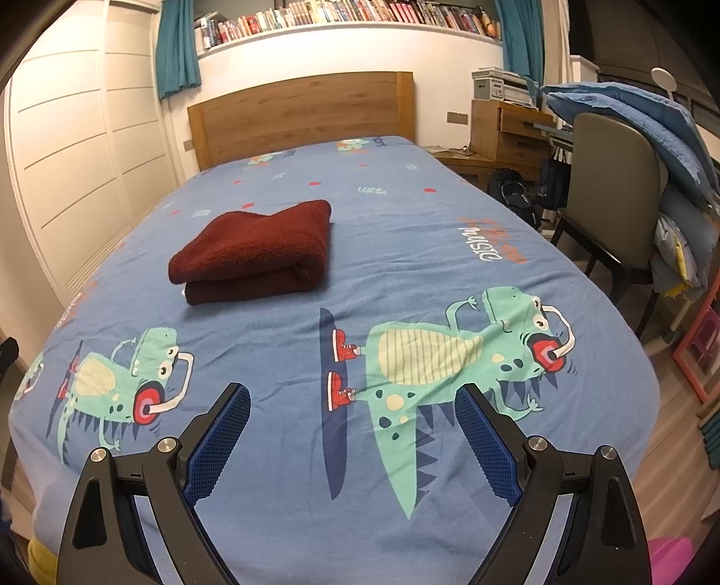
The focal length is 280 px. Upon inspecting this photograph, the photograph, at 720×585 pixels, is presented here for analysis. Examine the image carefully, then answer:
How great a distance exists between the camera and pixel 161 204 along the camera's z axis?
3.403 ft

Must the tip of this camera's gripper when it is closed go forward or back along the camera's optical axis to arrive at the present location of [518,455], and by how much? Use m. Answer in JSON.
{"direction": "back", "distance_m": 0.065}

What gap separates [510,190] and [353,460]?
179.4cm

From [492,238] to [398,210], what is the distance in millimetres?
244

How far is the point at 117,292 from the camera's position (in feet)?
1.58

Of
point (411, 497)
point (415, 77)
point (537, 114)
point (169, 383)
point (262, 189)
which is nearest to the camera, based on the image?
point (411, 497)

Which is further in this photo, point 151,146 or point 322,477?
point 151,146

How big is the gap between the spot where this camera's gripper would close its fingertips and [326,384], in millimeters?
182

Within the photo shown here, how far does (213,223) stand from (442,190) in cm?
67.2

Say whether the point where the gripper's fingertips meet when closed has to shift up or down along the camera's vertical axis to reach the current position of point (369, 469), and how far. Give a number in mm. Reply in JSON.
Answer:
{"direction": "down", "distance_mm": 119}

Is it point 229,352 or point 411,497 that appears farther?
point 229,352

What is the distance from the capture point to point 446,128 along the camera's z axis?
165.5cm

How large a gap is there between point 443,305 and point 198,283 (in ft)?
1.25

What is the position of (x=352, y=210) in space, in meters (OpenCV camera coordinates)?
(-0.007, -0.245, 0.673)

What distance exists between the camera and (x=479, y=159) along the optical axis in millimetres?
1478

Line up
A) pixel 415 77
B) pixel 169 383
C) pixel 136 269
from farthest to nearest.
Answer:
pixel 415 77
pixel 136 269
pixel 169 383

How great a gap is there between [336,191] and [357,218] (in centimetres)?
24.6

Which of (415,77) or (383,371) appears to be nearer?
(383,371)

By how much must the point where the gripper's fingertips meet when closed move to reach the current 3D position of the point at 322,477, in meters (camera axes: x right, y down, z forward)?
(-0.032, 0.127, 0.103)

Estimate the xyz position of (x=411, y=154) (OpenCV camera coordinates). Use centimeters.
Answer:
(28.6, -77.3, 122.8)

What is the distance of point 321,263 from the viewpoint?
402 millimetres

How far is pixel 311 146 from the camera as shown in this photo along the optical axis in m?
1.55

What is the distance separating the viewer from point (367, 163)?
1.09m

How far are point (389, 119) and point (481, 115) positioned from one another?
65.5cm

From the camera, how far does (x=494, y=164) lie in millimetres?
1472

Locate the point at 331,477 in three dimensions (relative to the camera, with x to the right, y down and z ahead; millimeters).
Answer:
(-23, 163, 232)

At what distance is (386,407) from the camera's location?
28.0cm
